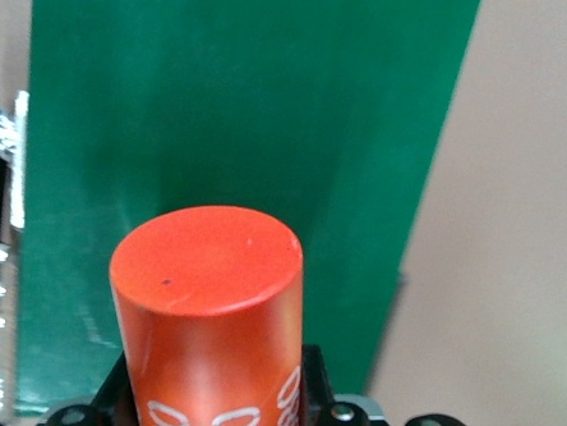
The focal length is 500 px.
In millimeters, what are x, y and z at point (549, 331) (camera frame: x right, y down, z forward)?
(186, 83, 362)

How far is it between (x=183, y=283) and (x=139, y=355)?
2.0 centimetres

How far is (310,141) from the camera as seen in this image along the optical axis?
18.0cm

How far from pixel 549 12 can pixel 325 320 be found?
20.3 centimetres

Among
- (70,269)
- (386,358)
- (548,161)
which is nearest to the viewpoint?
(70,269)

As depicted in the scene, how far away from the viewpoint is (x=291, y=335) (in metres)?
0.120

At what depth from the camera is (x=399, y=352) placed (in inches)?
13.01

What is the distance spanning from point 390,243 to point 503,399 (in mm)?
241

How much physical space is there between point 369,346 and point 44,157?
15.5 centimetres

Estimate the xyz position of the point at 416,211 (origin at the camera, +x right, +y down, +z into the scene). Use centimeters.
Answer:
(5.3, -0.1, 20.3)

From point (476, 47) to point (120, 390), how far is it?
0.236m

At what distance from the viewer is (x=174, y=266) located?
0.115m

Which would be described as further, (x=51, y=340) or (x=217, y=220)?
(x=51, y=340)

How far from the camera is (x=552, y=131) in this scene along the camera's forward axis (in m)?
0.296

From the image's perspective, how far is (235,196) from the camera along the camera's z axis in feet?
0.591

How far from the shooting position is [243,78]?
164 millimetres

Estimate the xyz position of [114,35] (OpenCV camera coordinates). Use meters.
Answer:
(-0.053, -0.055, 0.148)

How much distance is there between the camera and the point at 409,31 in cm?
17.2

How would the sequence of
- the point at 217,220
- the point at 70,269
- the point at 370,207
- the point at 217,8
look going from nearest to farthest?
the point at 217,220 < the point at 217,8 < the point at 70,269 < the point at 370,207

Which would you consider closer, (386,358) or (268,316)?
(268,316)

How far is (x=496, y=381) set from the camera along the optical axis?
0.367 metres

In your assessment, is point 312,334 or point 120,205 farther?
point 312,334

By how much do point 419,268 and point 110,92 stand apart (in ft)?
0.718
